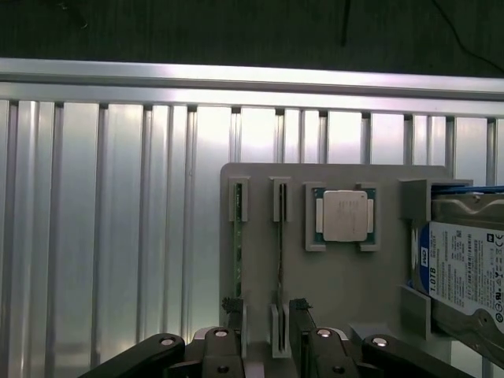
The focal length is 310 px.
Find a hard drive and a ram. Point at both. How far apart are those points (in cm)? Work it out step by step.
Hard drive: at (465, 268), depth ≈ 20.5 cm
Ram: at (279, 245), depth ≈ 26.0 cm
Gap in the image plane ≈ 11.9 cm
Depth gap = 26.0 - 20.5 = 5.5 cm
Total distance = √(gap in the image plane² + depth gap²) = √(11.9² + 5.5²) = 13.1 cm
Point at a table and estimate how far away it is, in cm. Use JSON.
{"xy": [119, 221], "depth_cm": 27.6}
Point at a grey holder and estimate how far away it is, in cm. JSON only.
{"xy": [331, 276], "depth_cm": 27.2}
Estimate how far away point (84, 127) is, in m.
0.276
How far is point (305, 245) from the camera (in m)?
0.271
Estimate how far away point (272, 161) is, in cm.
28.0
